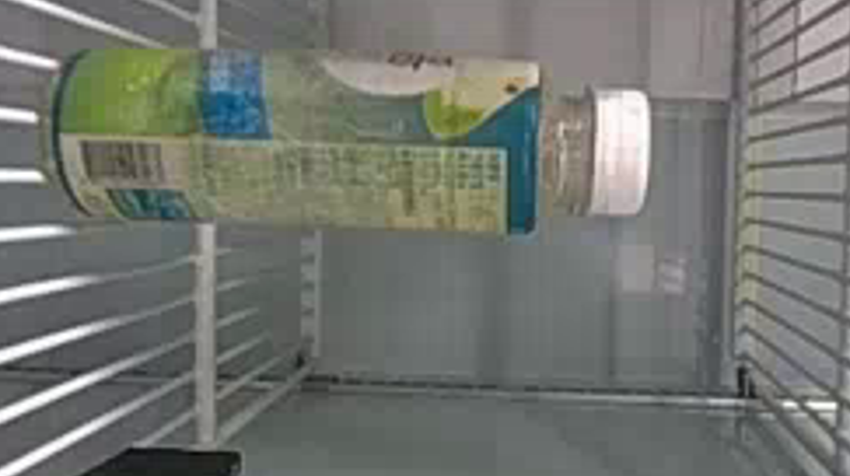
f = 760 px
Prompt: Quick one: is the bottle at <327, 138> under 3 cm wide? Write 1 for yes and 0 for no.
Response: 0

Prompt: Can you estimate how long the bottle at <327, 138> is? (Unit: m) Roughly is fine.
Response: 0.18 m

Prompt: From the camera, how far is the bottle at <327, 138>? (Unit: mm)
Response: 218 mm

